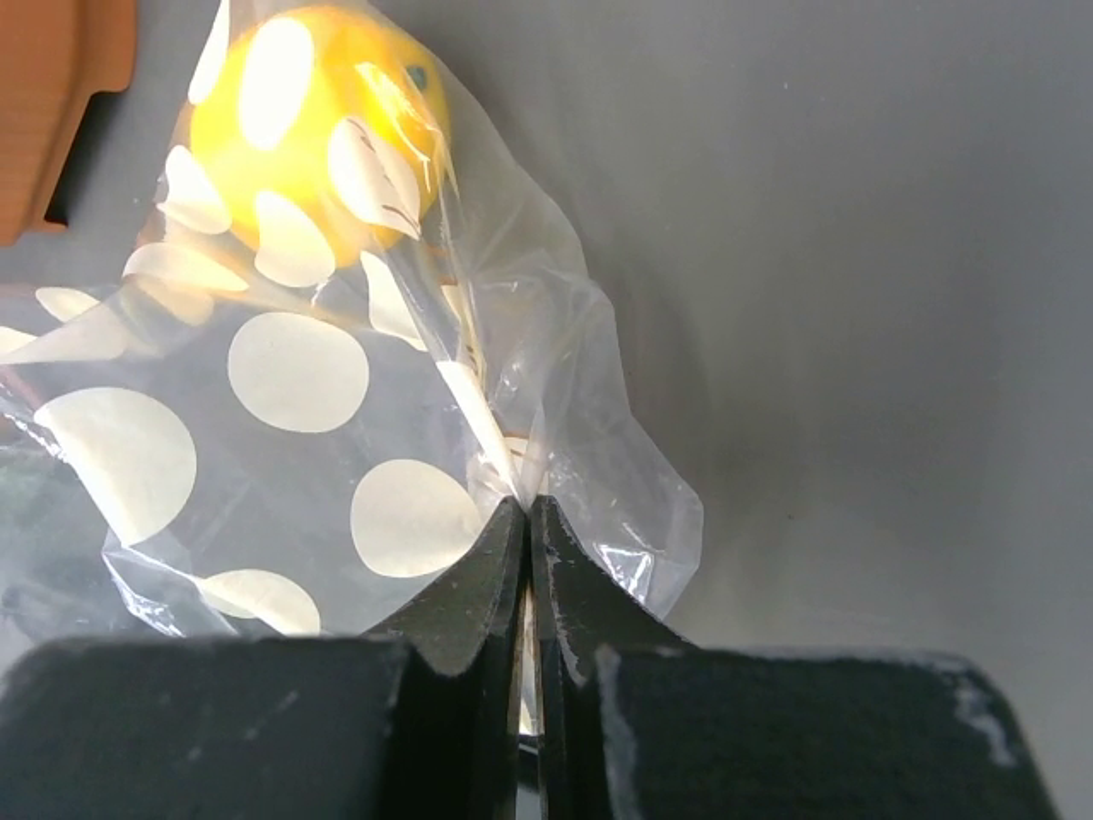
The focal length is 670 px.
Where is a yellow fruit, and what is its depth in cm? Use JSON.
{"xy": [320, 123], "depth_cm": 15.4}
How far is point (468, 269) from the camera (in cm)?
16.9
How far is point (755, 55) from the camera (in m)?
0.15
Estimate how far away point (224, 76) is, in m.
0.16
